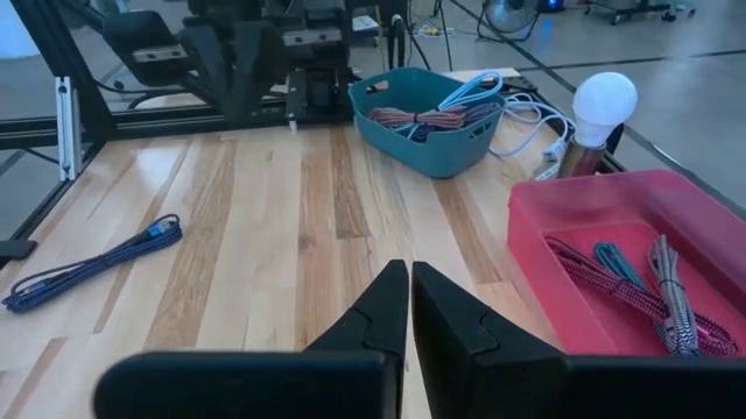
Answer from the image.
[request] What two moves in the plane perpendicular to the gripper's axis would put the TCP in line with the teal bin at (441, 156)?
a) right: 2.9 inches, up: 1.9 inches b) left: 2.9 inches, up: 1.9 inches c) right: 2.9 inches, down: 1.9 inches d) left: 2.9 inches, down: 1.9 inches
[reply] c
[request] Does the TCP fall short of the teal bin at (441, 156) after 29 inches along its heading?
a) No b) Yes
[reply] a
